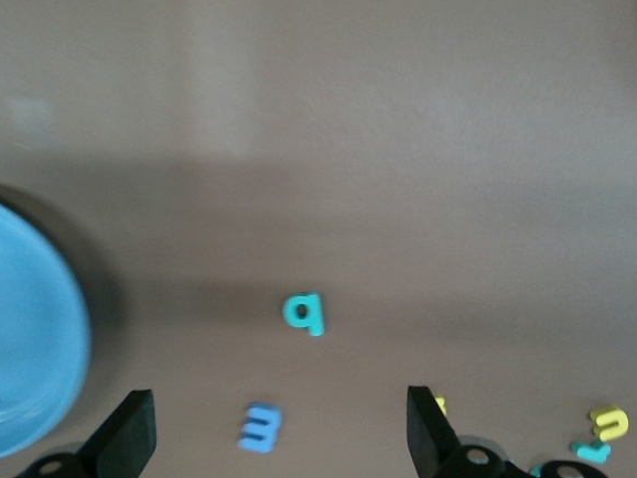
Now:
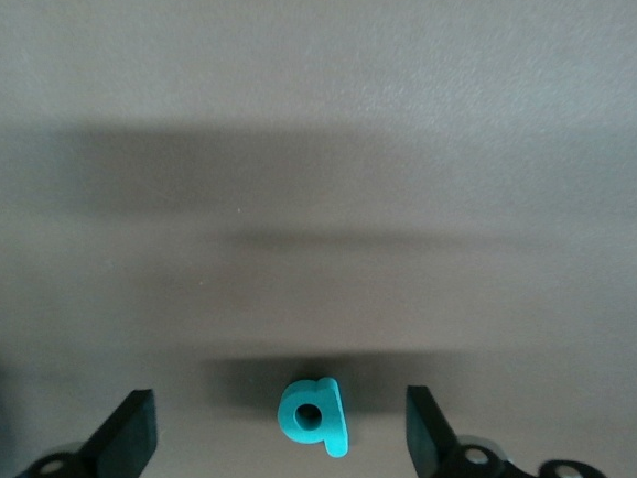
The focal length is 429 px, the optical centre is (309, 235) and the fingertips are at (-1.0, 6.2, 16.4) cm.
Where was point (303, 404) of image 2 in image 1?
[298, 304]
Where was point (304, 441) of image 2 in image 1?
[296, 325]
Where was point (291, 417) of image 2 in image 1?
[289, 311]
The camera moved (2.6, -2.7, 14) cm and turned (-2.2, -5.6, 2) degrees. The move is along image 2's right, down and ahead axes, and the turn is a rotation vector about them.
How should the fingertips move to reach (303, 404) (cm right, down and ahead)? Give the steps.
Same point in image 1: (298, 304)
Lens distortion: small
Corrected for the turn = (298, 304) rotated by (2.2, 5.6, -2) degrees = (342, 287)
Disparity in y = 287 − 404 = -117 px
Pixels from centre = 287 − 235 = 52 px
Depth = (focal length × move down − pixels from centre × move ahead) ÷ disparity = (429 × (-2.7) − 52 × 14) ÷ (-117) = (-1158.3 − 728) ÷ (-117) = -1886.3 ÷ (-117) = 16.1 cm
Right of the camera = (x − centre x) × depth ÷ focal length = (303 − 309) × 16.1 ÷ 429 = -0.2 cm
Down from the camera = (y − centre y) × depth ÷ focal length = (404 − 235) × 16.1 ÷ 429 = 6.3 cm
From the fingertips = (right, down, depth) − fingertips = (-0.2, 6.3, 16.1) − (-1.0, 6.2, 16.4) = (0.8, 0.1, -0.3) cm
Is that point where the fingertips would close? yes
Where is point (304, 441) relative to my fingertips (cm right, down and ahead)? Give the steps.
Same point in image 1: (296, 325)
Lens distortion: small
Corrected for the turn = (296, 325) rotated by (2.2, 5.6, -2) degrees = (341, 308)
Disparity in y = 308 − 441 = -133 px
Pixels from centre = 308 − 235 = 73 px
Depth = (focal length × move down − pixels from centre × move ahead) ÷ disparity = (429 × (-2.7) − 73 × 14) ÷ (-133) = (-1158.3 − 1022) ÷ (-133) = -2180.3 ÷ (-133) = 16.4 cm
Right of the camera = (x − centre x) × depth ÷ focal length = (304 − 309) × 16.4 ÷ 429 = -0.2 cm
Down from the camera = (y − centre y) × depth ÷ focal length = (441 − 235) × 16.4 ÷ 429 = 7.9 cm
From the fingertips = (right, down, depth) − fingertips = (-0.2, 7.9, 16.4) − (-1.0, 6.2, 16.4) = (0.8, 1.7, 0.0) cm
Is that point where the fingertips would close? maybe
